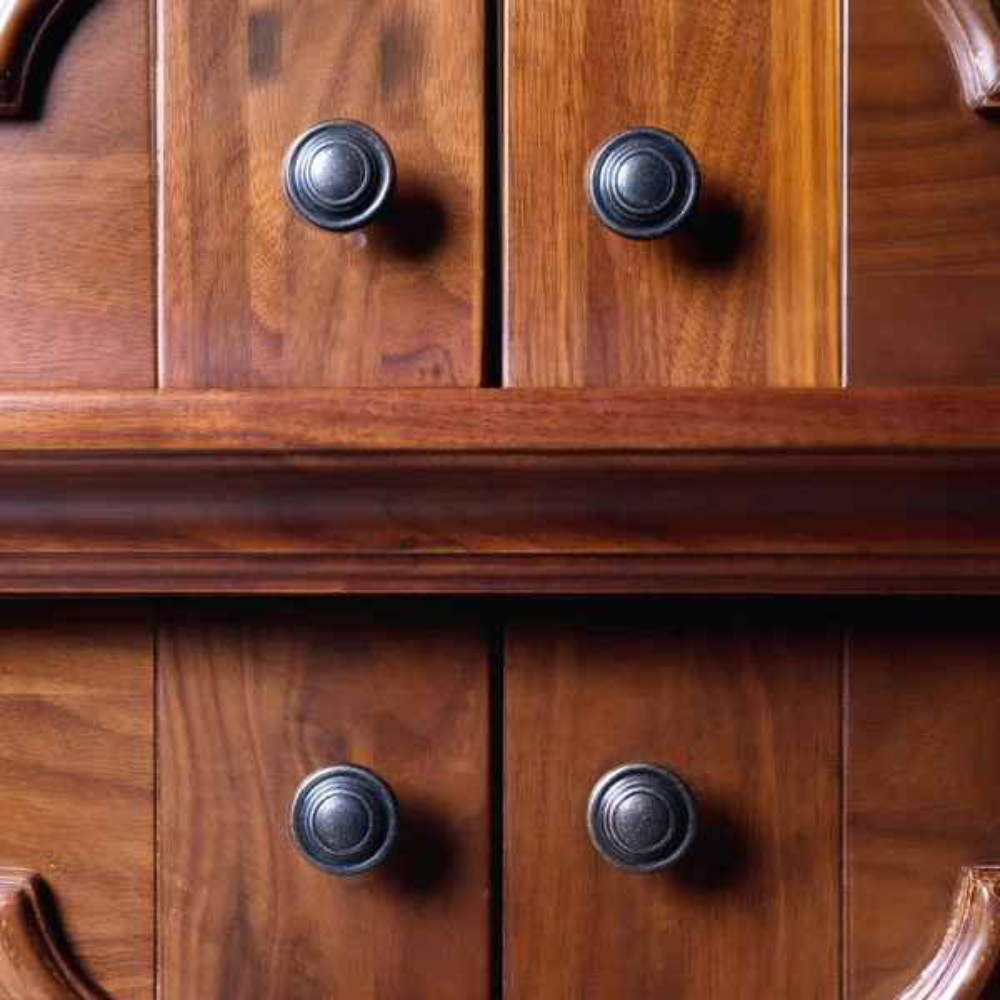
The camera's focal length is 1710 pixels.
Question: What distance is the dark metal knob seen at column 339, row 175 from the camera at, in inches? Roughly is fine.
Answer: Around 19 inches

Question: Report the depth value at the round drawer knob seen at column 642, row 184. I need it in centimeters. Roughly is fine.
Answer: Around 48 centimeters

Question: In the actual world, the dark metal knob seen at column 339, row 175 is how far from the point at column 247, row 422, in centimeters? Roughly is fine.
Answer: Around 7 centimeters

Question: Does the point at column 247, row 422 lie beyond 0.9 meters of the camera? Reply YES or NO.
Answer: NO

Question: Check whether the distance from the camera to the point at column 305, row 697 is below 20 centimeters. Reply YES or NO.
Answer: NO

